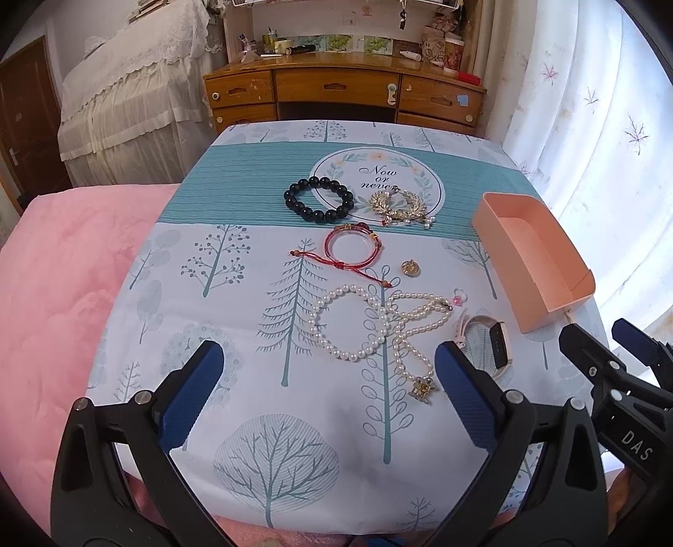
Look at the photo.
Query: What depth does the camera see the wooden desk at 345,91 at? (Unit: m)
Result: 0.855
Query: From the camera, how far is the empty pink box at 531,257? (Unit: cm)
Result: 27.9
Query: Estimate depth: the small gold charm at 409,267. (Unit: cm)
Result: 26.8
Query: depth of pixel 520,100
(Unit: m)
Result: 0.486
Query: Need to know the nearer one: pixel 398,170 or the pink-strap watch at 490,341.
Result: pink-strap watch at 490,341
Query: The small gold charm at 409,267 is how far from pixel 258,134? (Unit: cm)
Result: 42.8
